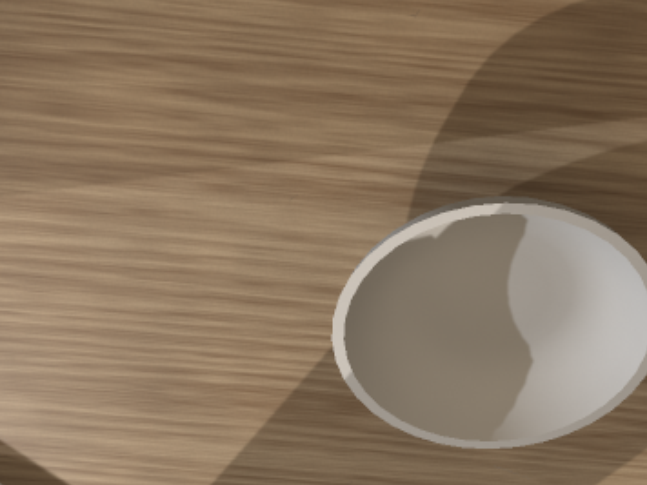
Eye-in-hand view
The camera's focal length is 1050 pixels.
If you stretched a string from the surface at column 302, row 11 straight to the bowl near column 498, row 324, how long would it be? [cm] 10.2 centimetres
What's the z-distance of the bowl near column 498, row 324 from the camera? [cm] 27.9 centimetres
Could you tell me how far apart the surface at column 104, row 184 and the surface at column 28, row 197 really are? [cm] 2.0 centimetres
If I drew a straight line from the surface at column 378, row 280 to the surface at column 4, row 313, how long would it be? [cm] 10.4 centimetres
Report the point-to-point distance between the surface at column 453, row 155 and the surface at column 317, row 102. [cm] 3.6 centimetres
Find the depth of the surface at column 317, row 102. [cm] 24.4 centimetres
